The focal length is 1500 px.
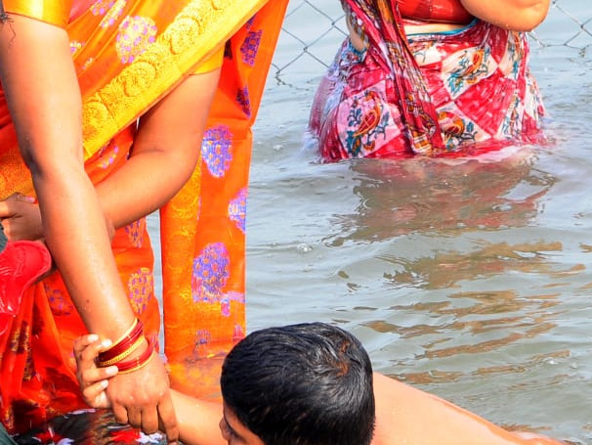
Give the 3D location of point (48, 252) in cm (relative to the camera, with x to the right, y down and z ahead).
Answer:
(-60, 7, 361)

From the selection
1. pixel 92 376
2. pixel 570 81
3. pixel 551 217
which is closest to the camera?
pixel 92 376

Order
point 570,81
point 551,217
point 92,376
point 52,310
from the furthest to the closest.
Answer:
point 570,81
point 551,217
point 52,310
point 92,376

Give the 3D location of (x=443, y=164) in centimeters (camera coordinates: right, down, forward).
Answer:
(58, -23, 595)

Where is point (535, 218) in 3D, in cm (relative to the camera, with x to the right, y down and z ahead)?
(87, -2, 552)

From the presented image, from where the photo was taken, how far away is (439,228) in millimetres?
5446

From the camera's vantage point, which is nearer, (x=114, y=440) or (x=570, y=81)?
(x=114, y=440)

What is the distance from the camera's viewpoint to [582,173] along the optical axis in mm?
5968

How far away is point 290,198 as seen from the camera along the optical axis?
5.96 m

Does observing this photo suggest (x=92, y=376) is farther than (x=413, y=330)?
No

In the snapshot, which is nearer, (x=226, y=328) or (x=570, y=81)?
(x=226, y=328)

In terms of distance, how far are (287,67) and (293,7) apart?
601 mm

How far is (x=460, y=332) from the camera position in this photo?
4.66 m

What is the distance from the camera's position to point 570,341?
4.53m

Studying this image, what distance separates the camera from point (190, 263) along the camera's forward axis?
4419 millimetres

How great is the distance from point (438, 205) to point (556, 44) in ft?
8.34

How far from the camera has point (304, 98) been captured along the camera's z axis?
729cm

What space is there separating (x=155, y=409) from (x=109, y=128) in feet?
2.75

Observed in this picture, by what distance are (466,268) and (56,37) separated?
6.76 ft

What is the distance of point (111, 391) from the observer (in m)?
3.52

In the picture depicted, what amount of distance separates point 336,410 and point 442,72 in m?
2.84

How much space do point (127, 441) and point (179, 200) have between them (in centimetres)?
72

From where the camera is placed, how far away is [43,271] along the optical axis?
359 centimetres
